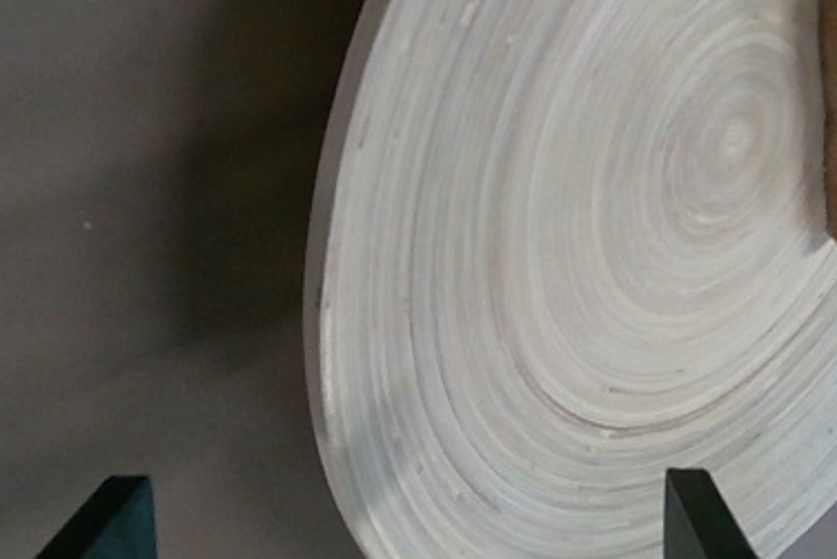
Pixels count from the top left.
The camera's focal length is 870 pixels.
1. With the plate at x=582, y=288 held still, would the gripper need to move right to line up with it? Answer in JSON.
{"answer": true}
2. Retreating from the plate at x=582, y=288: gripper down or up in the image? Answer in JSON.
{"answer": "down"}
